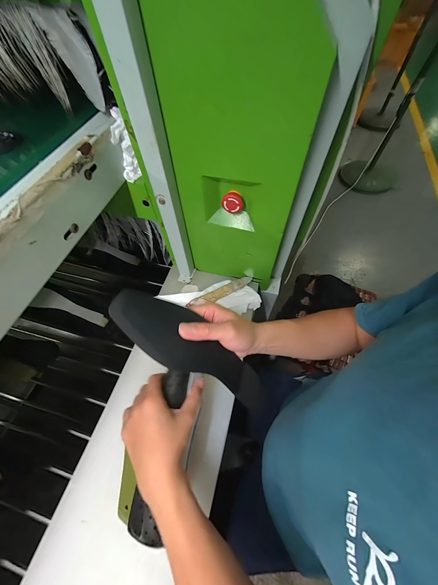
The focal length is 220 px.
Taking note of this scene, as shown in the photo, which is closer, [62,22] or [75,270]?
[62,22]

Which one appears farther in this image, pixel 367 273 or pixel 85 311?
pixel 367 273

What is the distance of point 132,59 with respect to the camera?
0.739 feet

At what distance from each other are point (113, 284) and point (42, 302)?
6.62 inches

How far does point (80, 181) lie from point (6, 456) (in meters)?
0.525

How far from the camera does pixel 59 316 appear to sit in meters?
0.537

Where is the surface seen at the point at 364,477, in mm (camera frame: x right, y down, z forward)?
(140, 179, 215)

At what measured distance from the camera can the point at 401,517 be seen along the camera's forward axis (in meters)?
0.178

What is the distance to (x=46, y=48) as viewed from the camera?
11.32 inches

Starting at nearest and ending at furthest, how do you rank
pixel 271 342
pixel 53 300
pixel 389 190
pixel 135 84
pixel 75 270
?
pixel 135 84 < pixel 271 342 < pixel 53 300 < pixel 75 270 < pixel 389 190

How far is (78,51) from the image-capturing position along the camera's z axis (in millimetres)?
279

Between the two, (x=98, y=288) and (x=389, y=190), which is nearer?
(x=98, y=288)

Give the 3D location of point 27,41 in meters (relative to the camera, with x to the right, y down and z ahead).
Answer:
(-0.244, -0.320, 0.283)

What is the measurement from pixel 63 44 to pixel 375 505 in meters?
0.600

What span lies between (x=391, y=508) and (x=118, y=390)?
49.0 centimetres

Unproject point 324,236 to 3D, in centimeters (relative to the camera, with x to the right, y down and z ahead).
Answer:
(106.3, -56.7, 223.5)

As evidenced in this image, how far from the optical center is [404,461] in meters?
0.190

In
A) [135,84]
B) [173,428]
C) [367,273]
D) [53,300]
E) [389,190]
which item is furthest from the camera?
[389,190]

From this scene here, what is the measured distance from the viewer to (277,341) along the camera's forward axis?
1.199ft

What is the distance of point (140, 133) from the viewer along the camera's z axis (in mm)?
289

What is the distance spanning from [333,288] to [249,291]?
40.7 cm

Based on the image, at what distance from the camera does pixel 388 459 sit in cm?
20.2

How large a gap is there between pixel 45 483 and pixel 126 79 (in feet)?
2.154
